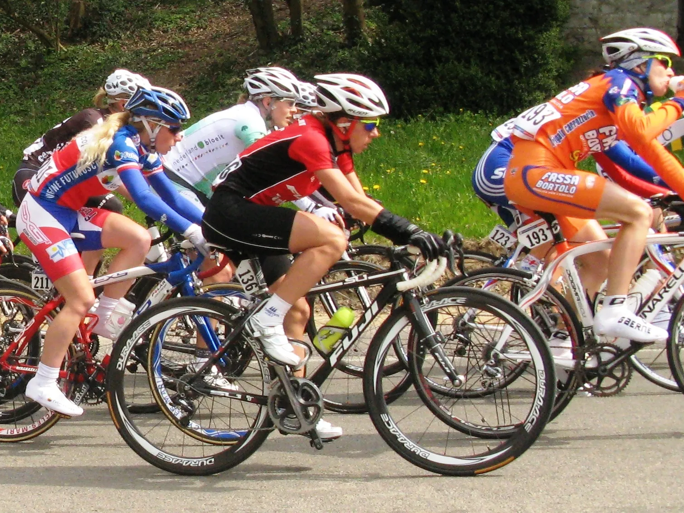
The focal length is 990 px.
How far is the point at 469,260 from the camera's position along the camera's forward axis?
655 centimetres

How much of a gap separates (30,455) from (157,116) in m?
1.88

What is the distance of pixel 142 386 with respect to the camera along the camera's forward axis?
17.9 ft

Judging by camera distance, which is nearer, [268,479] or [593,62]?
[268,479]

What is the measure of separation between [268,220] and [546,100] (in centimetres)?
1164

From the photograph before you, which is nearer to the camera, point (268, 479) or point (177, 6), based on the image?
point (268, 479)

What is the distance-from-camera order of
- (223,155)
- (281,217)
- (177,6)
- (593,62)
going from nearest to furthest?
(281,217)
(223,155)
(593,62)
(177,6)

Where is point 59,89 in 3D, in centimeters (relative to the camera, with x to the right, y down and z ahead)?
(-557, -330, 1942)

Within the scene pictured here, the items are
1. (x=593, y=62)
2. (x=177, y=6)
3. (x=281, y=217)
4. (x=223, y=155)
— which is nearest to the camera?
(x=281, y=217)

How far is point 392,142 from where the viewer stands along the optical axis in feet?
41.6

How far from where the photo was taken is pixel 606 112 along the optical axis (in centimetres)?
533

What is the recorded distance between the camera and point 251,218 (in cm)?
463

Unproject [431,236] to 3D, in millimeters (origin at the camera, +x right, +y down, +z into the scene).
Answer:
(383, -87, 4242)

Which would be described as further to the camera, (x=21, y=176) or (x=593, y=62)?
(x=593, y=62)

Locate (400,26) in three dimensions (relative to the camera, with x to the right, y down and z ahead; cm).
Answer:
(90, -354, 1520)

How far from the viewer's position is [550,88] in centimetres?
1555

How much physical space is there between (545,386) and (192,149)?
312 cm

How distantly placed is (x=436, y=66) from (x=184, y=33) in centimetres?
867

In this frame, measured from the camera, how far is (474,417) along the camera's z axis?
4983 mm

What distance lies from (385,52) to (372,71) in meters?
0.52

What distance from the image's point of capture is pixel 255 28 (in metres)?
20.1

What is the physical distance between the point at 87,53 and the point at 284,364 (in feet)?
58.6

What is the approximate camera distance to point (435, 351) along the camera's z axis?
4512 millimetres
